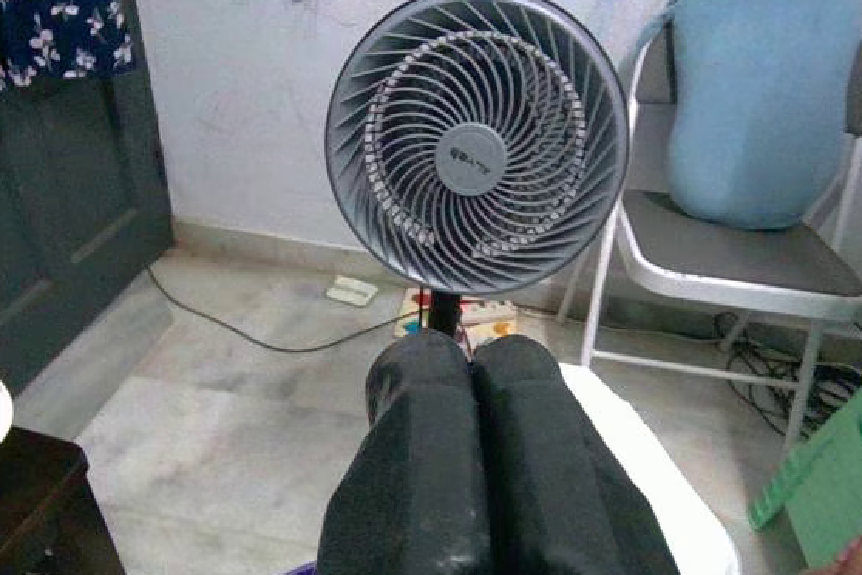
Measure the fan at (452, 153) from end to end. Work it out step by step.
Physical size ≈ 25.3 cm
Opposite edges: (346, 218), (608, 59)
Size in pixels = √((608 − 346)² + (218 − 59)²) = 306 px
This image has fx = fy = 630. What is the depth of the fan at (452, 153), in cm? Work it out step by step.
Depth = focal length × physical size ÷ size in pixels = 630 × 25.3 ÷ 306 = 52.1 cm
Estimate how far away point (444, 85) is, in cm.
51.2
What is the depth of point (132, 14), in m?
1.252
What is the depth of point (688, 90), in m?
1.035
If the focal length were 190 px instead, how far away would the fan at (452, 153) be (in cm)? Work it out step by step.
Depth = focal length × physical size ÷ size in pixels = 190 × 25.3 ÷ 306 = 15.7 cm
